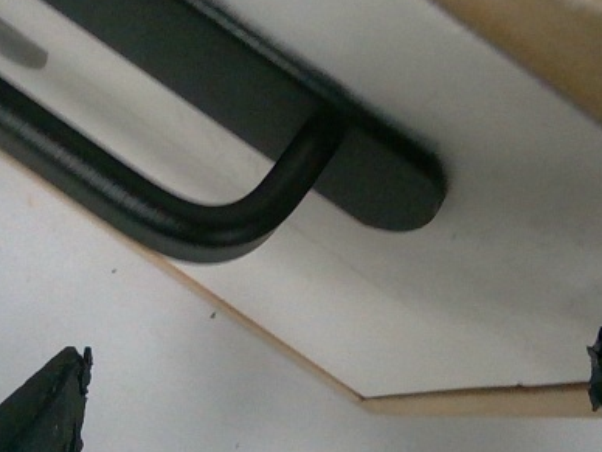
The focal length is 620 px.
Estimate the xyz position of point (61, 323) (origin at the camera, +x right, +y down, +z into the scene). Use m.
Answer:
(-0.094, 0.038, 0.238)

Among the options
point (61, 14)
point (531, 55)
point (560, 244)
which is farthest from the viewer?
point (61, 14)

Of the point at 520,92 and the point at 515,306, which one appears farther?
the point at 515,306

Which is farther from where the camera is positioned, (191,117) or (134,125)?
(134,125)

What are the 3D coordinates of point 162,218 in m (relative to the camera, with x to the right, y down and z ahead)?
(-0.020, -0.001, 0.089)

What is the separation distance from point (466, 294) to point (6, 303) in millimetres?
181

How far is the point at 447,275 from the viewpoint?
12.9 cm

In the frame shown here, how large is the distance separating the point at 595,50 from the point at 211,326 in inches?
8.13

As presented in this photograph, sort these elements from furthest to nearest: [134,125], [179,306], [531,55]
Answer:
[179,306], [134,125], [531,55]

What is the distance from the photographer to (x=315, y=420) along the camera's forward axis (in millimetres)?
257

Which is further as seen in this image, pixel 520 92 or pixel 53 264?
pixel 53 264

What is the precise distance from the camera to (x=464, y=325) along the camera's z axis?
0.477 ft

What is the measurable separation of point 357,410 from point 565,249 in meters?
0.180

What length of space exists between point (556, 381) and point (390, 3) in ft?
0.329

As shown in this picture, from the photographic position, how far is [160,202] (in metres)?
0.089

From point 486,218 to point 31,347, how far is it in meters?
0.191

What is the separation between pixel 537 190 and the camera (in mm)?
93

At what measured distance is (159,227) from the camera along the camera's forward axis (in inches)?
3.50

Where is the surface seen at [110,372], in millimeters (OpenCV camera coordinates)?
(-74, 57, 238)

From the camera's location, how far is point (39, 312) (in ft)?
0.775

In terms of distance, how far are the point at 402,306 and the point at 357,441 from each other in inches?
4.97

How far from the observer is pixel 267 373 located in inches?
10.12

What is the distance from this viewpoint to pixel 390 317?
16.5 cm
